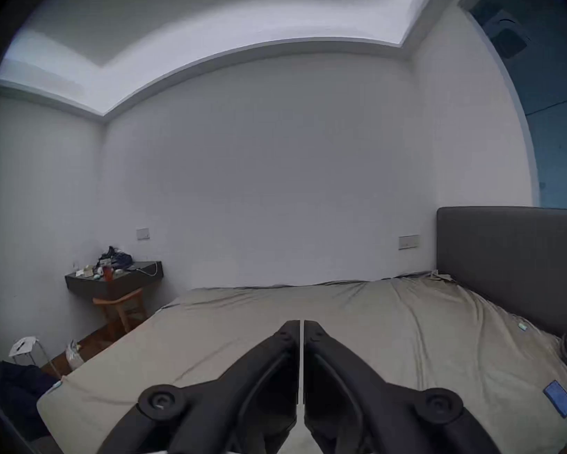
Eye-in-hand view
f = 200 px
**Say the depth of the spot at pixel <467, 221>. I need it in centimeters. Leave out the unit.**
82.6

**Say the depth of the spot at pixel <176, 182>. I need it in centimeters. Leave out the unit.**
143.8

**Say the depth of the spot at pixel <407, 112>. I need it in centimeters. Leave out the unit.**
117.7

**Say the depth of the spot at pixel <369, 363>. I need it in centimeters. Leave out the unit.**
51.4

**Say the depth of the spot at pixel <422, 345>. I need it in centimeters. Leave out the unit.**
51.7

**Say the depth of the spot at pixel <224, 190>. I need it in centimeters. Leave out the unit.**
139.3

